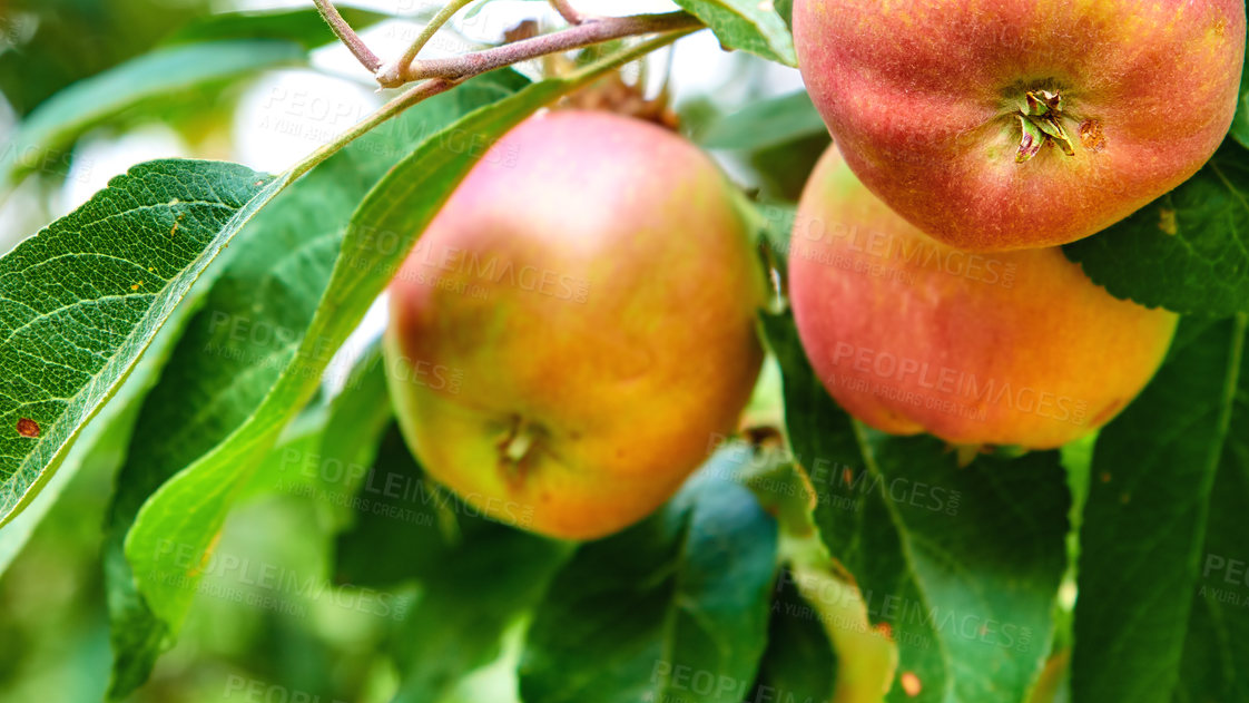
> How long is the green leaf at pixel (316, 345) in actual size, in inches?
My estimate is 5.1 inches.
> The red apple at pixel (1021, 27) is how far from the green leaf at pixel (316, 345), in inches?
approx 5.7 inches
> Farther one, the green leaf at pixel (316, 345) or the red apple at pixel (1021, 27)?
Looks like the green leaf.
